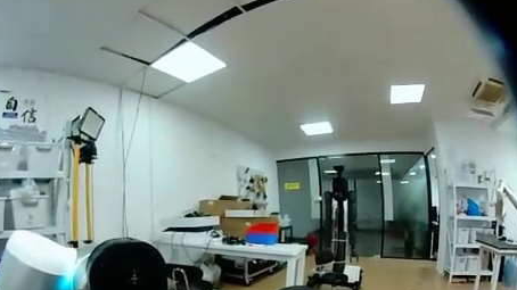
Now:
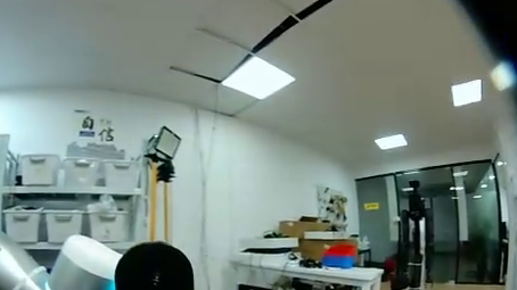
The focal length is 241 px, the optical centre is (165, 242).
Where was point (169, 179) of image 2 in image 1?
[91, 160]
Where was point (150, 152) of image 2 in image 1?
[74, 134]
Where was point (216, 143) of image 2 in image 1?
[139, 124]
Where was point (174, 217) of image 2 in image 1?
[96, 199]
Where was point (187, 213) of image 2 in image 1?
[108, 194]
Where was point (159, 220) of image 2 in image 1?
[82, 202]
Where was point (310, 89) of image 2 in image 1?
[242, 77]
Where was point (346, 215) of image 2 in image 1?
[266, 194]
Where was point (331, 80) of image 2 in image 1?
[264, 68]
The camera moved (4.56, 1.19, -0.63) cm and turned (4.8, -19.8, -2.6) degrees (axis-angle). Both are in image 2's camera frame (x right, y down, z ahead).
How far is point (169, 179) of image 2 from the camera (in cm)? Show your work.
In image 1: (91, 160)
Lens distortion: too large to triangulate
Estimated depth ≈ 182.3 cm
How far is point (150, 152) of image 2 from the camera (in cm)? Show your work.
In image 1: (74, 134)
Lens distortion: too large to triangulate
Estimated depth ≈ 152.5 cm
